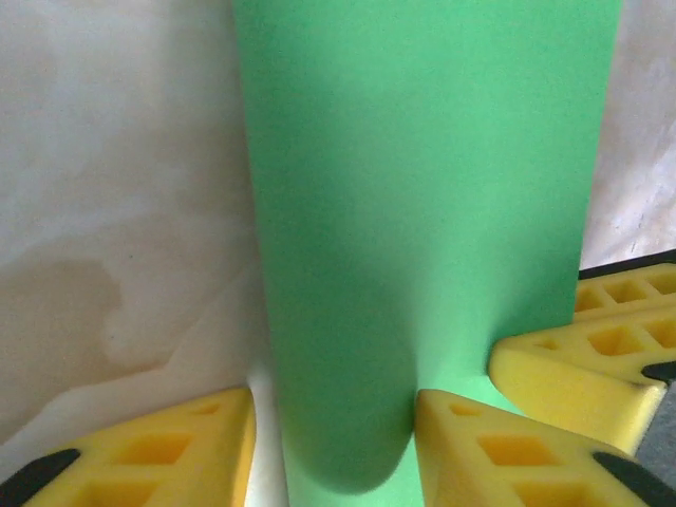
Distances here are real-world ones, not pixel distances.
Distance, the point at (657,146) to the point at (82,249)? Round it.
roughly 0.25 m
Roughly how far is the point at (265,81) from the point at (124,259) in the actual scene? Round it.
roughly 0.04 m
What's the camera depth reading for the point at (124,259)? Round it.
roughly 0.07 m
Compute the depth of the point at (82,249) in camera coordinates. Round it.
roughly 0.07 m
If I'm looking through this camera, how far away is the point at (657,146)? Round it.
roughly 0.21 m
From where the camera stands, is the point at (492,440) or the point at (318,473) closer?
the point at (492,440)
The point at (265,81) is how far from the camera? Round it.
roughly 0.06 m
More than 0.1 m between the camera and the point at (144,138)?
nope
